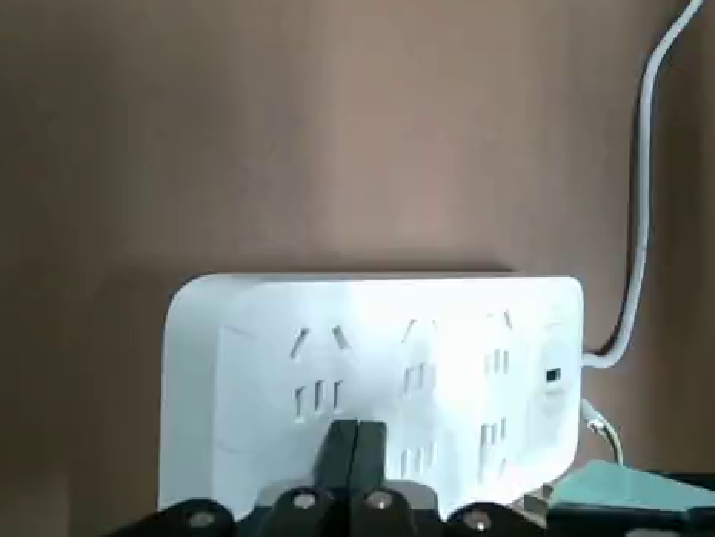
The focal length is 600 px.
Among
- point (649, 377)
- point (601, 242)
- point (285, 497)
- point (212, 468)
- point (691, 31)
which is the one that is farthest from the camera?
point (691, 31)

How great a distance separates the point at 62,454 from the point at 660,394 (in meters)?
0.41

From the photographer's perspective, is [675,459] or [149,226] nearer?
[149,226]

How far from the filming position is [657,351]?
415 mm

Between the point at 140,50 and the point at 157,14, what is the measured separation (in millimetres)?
11

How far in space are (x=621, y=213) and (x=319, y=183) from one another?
0.802 ft

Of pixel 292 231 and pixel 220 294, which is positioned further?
pixel 292 231

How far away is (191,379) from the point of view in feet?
0.47

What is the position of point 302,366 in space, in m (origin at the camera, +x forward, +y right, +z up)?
(0.151, -0.014, -0.025)

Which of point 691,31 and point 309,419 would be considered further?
point 691,31

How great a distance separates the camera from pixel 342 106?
0.20 meters

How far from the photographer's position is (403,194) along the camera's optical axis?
0.22 m

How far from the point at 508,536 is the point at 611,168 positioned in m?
0.30

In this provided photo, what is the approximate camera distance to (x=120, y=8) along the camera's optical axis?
0.14 m

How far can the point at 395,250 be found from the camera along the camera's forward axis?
0.22m

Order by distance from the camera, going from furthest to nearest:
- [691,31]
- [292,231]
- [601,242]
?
[691,31] > [601,242] > [292,231]

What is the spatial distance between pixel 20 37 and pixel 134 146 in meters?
0.03

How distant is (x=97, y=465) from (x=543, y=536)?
0.343ft

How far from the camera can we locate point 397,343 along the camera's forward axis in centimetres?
17.5

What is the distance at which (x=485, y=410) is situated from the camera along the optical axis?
8.21 inches

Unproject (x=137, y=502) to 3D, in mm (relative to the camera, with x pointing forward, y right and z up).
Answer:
(153, -55, -59)

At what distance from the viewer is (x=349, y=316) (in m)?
0.16

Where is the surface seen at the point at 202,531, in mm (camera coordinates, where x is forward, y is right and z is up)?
(103, -26, -45)
